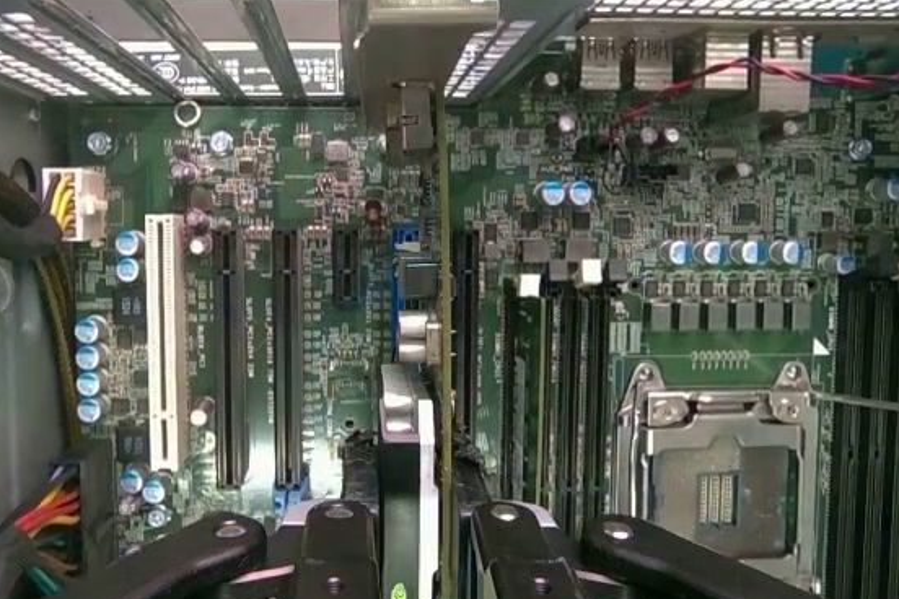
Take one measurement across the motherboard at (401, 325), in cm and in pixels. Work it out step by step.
Physical size: about 29.2 cm
Opposite edges: (79, 312), (889, 345)
Size in pixels = sqrt((889 - 79)^2 + (345 - 312)^2) = 811 px
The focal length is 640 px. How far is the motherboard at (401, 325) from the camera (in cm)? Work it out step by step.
Depth = focal length * physical size / size in pixels = 640 * 29.2 / 811 = 23.0 cm
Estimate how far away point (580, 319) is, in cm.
22.7
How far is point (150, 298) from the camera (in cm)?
21.2
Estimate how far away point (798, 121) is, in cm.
22.7
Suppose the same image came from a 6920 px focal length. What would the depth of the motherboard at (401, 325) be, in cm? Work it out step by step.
Depth = focal length * physical size / size in pixels = 6920 * 29.2 / 811 = 249.2 cm
